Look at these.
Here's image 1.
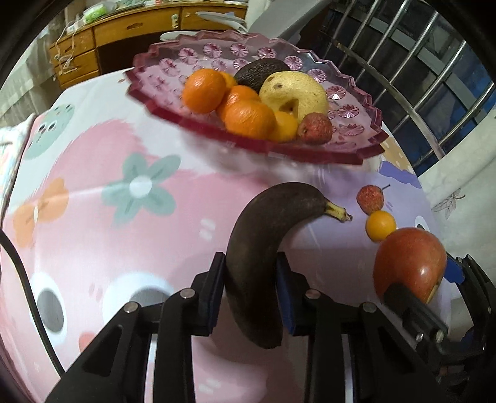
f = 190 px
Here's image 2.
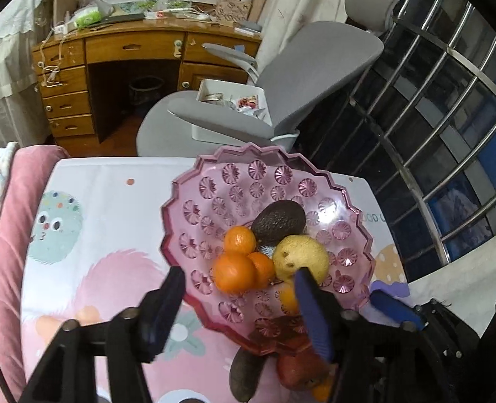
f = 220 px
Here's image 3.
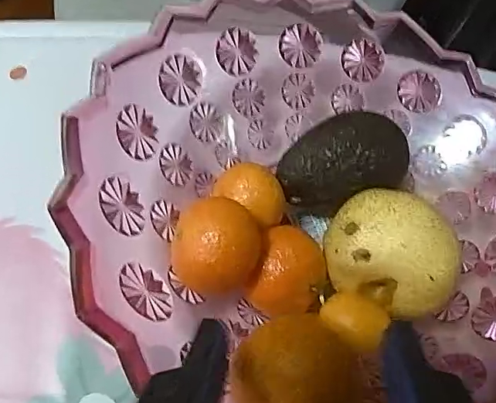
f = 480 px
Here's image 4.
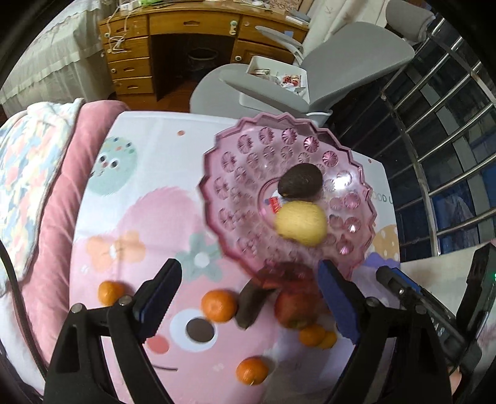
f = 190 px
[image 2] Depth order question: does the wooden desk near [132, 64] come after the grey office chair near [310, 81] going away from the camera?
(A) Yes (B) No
A

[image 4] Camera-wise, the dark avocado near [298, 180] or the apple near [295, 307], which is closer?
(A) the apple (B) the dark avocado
A

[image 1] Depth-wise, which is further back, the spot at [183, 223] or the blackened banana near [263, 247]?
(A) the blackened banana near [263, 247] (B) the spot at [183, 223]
B

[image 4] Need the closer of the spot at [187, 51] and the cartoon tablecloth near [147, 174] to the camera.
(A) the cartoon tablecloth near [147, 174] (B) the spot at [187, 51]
A

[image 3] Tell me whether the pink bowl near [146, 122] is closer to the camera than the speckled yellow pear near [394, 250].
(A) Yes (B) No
B

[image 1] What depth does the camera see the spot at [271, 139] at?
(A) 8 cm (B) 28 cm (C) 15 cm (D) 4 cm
C

